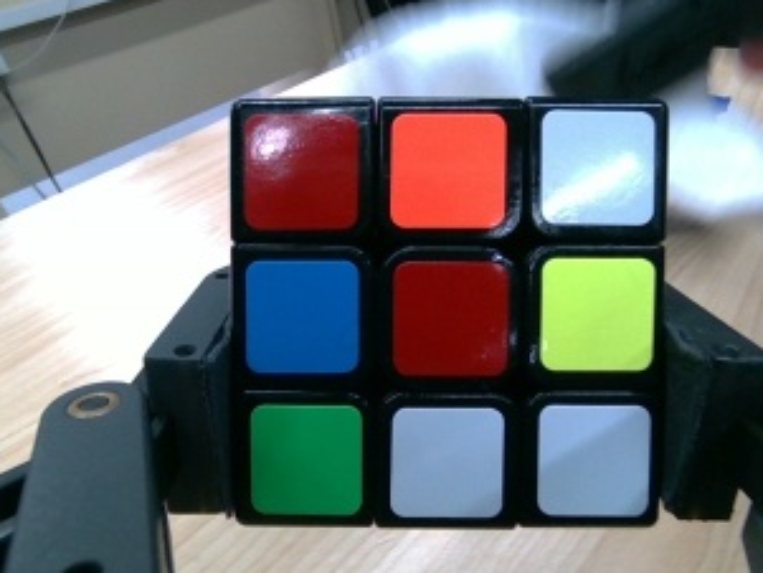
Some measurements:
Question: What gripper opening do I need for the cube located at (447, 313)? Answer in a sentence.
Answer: The estimated width of the cube located at (447, 313) is 0.7 inches.

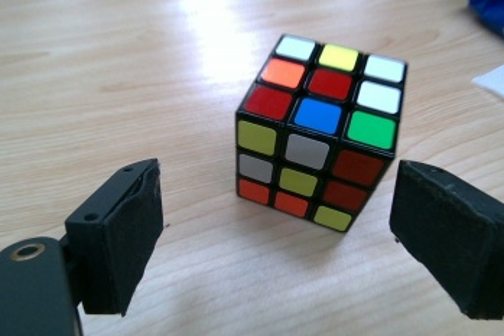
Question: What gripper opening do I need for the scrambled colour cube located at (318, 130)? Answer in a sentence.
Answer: The estimated width of the scrambled colour cube located at (318, 130) is 2.1 inches.

